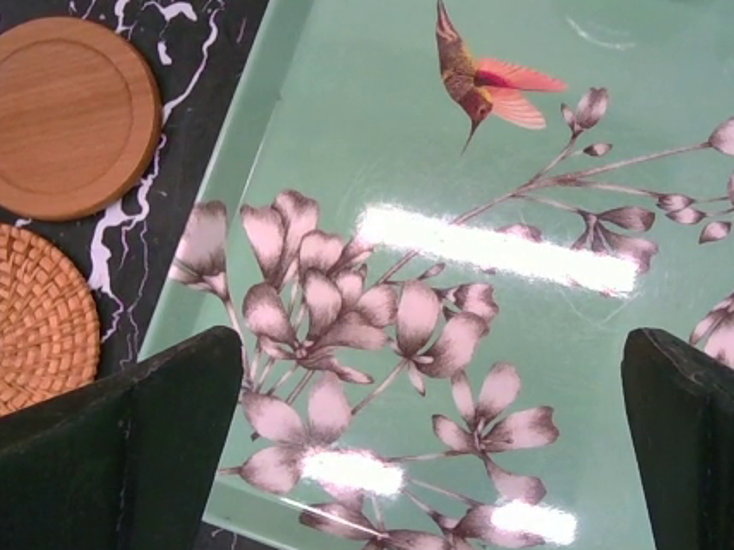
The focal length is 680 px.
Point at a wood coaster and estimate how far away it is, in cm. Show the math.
Pixel: (57, 101)
Opposite edges: (0, 204), (114, 33)
Span in pixels = √((114 - 0)² + (204 - 33)²) = 206 px
True span ≈ 8.9 cm
Distance = focal length × true span / span in pixels = 680 × 8.9 / 206 = 29.4 cm
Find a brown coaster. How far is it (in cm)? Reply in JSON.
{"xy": [7, 312], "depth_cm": 28.5}
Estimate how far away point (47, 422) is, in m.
0.088
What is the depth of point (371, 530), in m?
0.279
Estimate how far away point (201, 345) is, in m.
0.126
